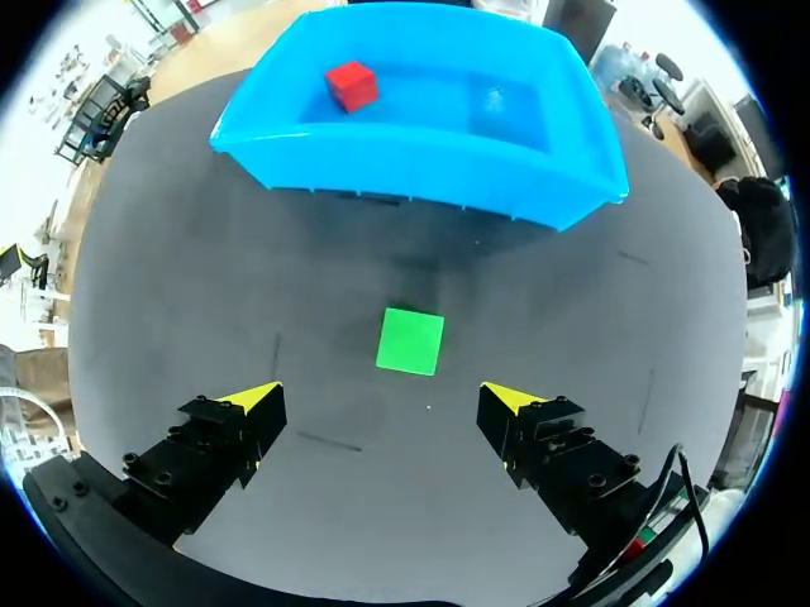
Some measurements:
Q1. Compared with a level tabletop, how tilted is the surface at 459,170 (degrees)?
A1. 86

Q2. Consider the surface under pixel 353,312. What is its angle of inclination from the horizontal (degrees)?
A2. 0

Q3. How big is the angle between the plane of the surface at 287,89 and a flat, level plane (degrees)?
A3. 87

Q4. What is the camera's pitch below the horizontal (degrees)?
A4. 85

